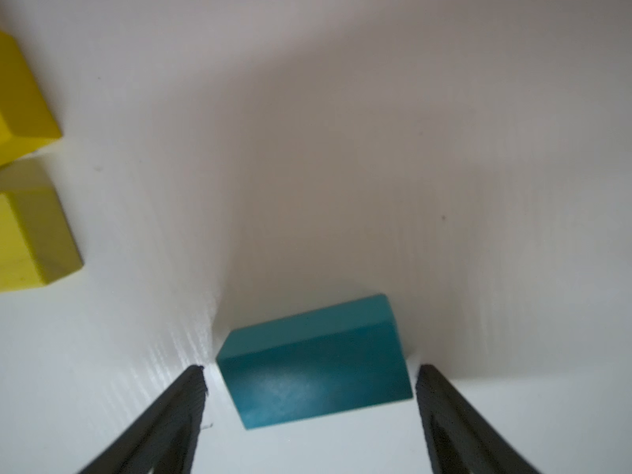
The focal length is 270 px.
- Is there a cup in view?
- No, there isn't.
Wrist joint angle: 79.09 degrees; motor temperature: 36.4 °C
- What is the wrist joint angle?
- The wrist joint angle is 79.09 degrees.
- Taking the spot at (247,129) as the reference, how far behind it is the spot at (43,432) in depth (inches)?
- roughly 1.2 in
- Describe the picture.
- A teal block lies on a white surface near two dark gripper fingers, with two yellow blocks partly visible at the left edge.
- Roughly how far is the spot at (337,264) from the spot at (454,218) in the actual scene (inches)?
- roughly 1.6 in
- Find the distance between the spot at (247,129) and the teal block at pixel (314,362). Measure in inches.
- roughly 2.8 in
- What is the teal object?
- It is a rectangular block.
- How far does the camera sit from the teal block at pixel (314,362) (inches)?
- roughly 3.4 in
